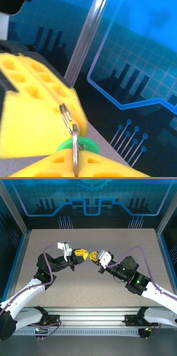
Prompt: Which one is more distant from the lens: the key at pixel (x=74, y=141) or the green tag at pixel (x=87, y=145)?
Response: the green tag

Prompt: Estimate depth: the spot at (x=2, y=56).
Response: 11.3 centimetres

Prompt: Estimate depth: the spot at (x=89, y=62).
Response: 88.9 centimetres

